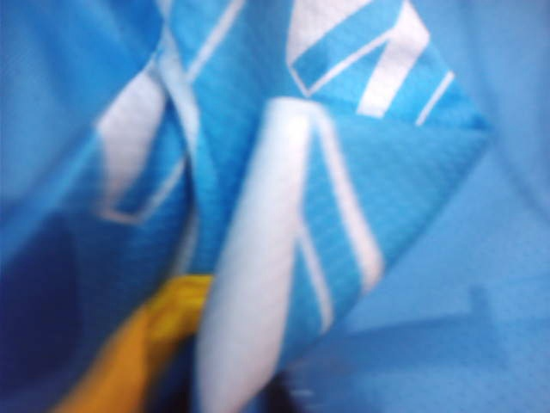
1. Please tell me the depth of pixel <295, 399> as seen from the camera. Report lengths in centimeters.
Its depth is about 7.9 centimeters.
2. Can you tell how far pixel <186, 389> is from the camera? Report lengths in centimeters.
Maybe 8.0 centimeters.
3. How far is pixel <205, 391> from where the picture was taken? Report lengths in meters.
Maybe 0.082 meters.
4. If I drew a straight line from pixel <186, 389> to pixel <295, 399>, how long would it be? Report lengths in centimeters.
I get 2.2 centimeters.
